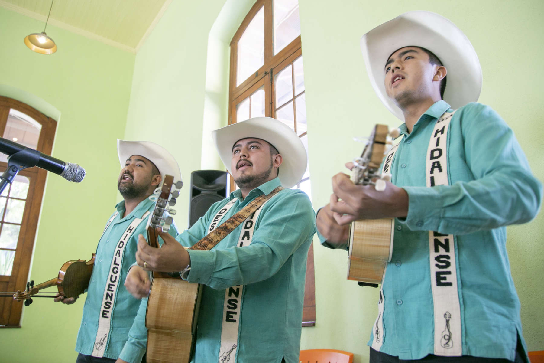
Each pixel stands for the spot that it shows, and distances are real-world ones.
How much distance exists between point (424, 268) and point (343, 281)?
1.23 metres

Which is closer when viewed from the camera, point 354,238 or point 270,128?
point 354,238

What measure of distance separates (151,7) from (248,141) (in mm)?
5331

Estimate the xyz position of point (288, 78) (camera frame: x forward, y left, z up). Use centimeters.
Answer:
(368, -15, 95)

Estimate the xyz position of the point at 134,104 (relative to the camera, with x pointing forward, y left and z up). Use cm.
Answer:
(659, 230, 128)

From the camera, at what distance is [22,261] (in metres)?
5.43

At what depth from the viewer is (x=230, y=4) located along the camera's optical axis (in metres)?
4.64

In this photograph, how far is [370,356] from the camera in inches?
47.1

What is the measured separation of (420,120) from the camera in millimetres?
1299

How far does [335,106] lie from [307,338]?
4.85 ft

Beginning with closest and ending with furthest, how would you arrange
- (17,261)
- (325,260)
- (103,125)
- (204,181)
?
1. (325,260)
2. (204,181)
3. (17,261)
4. (103,125)

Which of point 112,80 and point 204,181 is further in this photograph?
point 112,80

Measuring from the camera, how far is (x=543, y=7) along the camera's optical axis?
5.42 feet

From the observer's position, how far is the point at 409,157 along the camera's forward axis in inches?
50.4

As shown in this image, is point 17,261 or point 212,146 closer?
point 212,146

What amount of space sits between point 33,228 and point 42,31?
3181 millimetres

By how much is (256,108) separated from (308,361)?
103 inches

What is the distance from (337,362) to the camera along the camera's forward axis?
2.05 m

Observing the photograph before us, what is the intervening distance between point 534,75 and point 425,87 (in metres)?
0.59

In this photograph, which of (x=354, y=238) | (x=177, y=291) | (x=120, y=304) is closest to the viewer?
(x=354, y=238)

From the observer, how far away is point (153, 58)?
6355mm

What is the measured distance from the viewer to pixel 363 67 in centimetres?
246

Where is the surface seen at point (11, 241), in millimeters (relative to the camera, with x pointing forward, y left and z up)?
(5465, 3597, -832)
